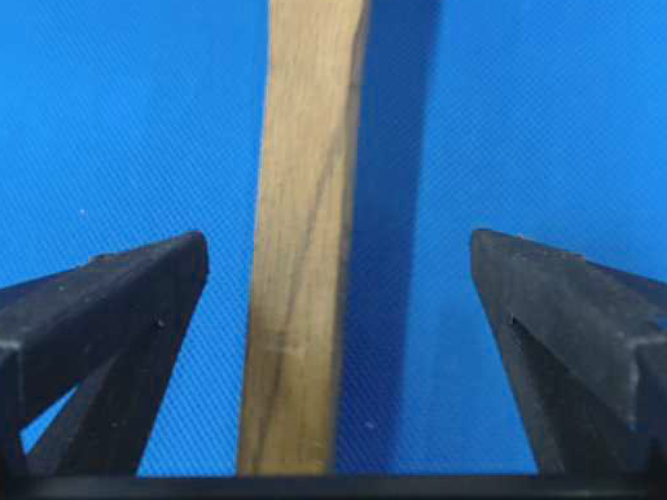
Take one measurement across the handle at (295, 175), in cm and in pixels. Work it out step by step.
Physical size ≈ 2.0 cm
Edge pixels: (259, 173), (351, 179)
Size in pixels = √((351 - 259)² + (179 - 173)²) = 92 px
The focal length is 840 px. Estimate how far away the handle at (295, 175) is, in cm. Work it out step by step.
Depth = focal length · physical size / size in pixels = 840 · 2.0 / 92 = 18.3 cm
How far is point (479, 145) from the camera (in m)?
0.195
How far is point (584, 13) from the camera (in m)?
0.204
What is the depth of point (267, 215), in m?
0.179
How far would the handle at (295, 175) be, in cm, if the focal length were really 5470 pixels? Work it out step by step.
Depth = focal length · physical size / size in pixels = 5470 · 2.0 / 92 = 118.9 cm
